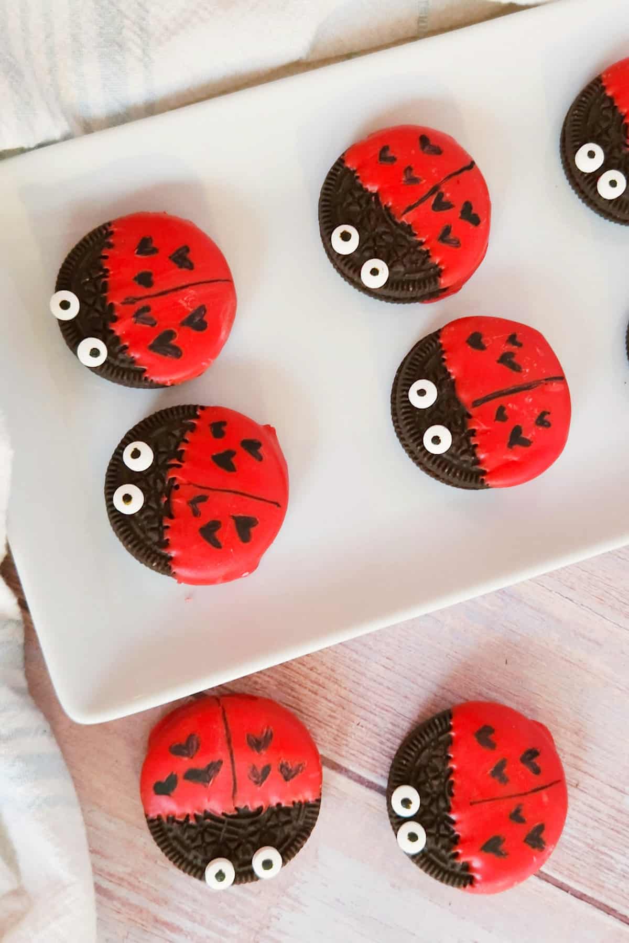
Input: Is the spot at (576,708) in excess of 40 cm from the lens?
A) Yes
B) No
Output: B
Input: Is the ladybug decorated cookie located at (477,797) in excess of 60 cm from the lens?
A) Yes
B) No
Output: B
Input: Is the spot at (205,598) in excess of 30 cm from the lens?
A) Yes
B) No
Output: B
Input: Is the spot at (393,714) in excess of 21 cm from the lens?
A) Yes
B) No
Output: A
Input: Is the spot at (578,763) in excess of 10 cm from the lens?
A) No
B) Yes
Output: B
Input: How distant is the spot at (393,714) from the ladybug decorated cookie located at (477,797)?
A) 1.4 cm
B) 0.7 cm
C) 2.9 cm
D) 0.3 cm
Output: C
